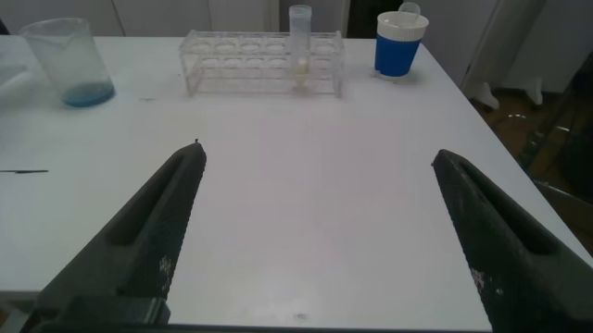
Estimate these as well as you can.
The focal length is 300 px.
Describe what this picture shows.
Two dark gripper fingers reach in from the lower corners over a mostly empty tabletop. Along the far side are a clear beaker with a little blue in the bottom, a transparent rack holding one upright tube, and a blue and white cup-like container.
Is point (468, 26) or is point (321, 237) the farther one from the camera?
Point (468, 26).
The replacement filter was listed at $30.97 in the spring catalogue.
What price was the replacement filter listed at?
$30.97
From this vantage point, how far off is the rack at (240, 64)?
45.1 cm.
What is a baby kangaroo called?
A joey
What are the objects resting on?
A white tabletop
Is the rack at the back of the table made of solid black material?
No, the rack is clear and see-through.
